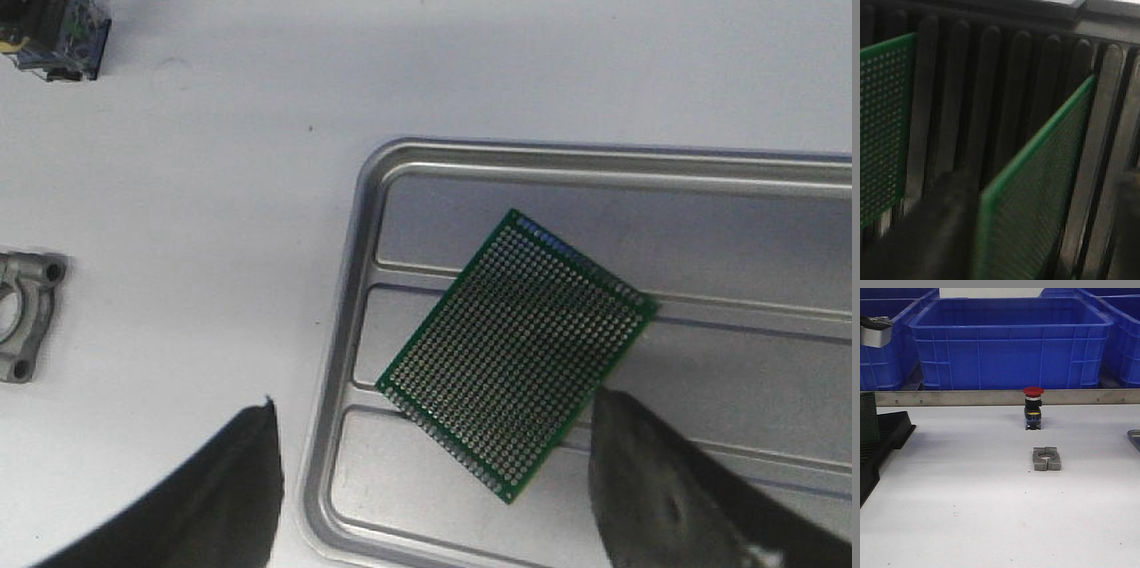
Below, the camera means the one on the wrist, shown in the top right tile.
Operator: Which is closer to the camera if you compare the upright green board at (x=1024, y=228) and the point at (x=1014, y=50)?
Robot: the upright green board at (x=1024, y=228)
Operator: Which is farther from the spot the photo was taken from, the point at (x=863, y=225) or the point at (x=1058, y=150)?
Robot: the point at (x=863, y=225)
Operator: Taking depth into account, what's the distance between the upright green board at (x=1024, y=228) and the point at (x=1020, y=249)?
Robot: approx. 0.2 inches
Operator: Depth to the point at (x=1020, y=249), please.
Robot: approx. 5.1 inches
Operator: Estimate the camera's range to the point at (x=1097, y=129).
Robot: approx. 6.6 inches
Operator: Is the point at (x=898, y=149) farther from the camera than the point at (x=1006, y=279), or is it the other way around?
Robot: the point at (x=898, y=149)
Operator: What's the as-the-crow-flies distance from the point at (x=863, y=225) to the point at (x=1058, y=150)?
Robot: approx. 2.7 inches
Operator: What's the straight distance from the point at (x=1097, y=129) over to the point at (x=1014, y=50)?
Robot: approx. 1.5 inches
